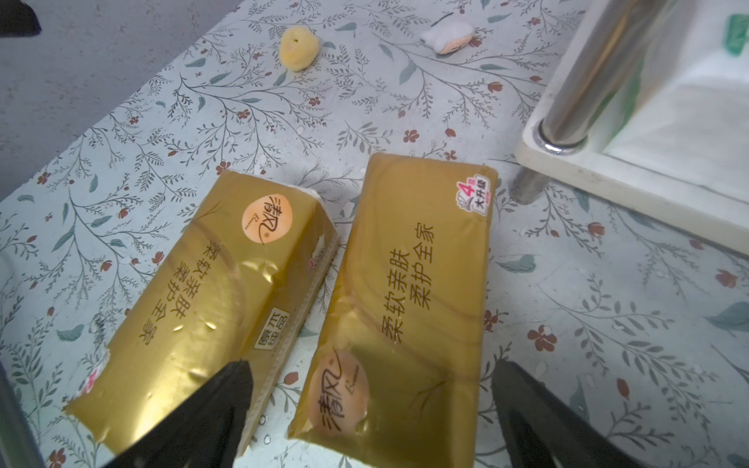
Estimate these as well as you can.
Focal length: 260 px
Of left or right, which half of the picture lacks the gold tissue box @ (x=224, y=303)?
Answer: right
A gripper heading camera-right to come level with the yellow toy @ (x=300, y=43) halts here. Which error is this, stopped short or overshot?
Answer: overshot
